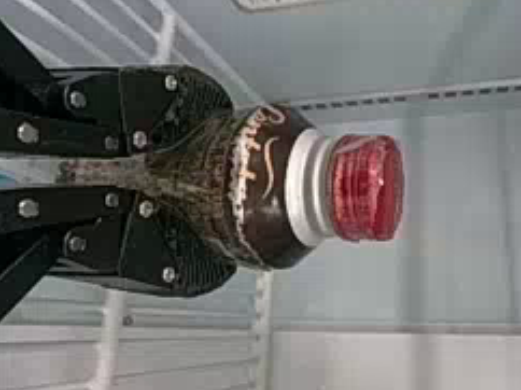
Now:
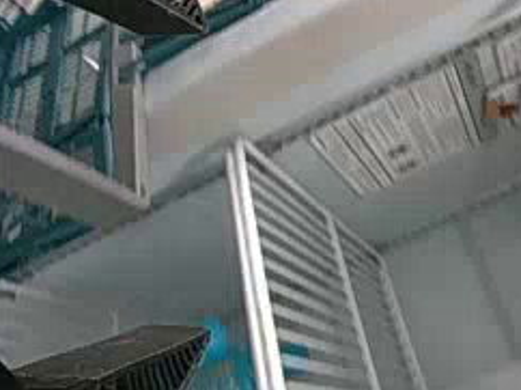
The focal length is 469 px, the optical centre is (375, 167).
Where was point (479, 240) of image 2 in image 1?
[424, 146]
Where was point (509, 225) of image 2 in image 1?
[474, 141]
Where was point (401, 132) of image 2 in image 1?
out of view
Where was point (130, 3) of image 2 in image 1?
moved
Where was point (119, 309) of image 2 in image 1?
out of view
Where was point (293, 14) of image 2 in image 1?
out of view
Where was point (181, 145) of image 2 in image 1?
out of view
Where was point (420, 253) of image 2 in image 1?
[338, 135]
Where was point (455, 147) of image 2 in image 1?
out of view
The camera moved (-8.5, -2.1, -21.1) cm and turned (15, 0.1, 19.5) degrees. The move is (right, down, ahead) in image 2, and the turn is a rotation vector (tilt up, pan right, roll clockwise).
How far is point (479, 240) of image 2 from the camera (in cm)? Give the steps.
In image 1: (424, 146)
Lens distortion: small
Without the rotation = (424, 146) rotated by (-15, -0.1, -19.5) degrees = (435, 252)
Disparity in x = 435 - 479 = -44 px
Pixels from centre = 435 - 375 = 60 px
Depth = (focal length * move right - pixels from centre * move ahead) / disparity = (469 * (-8.5) - 60 * (-21.1)) / (-44) = (-3986.5 - (-1266)) / (-44) = -2720.5 / (-44) = 61.8 cm
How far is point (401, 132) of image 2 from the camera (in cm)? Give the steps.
In image 1: out of view, so can't triangulate
Depth by eye: about 44.3 cm
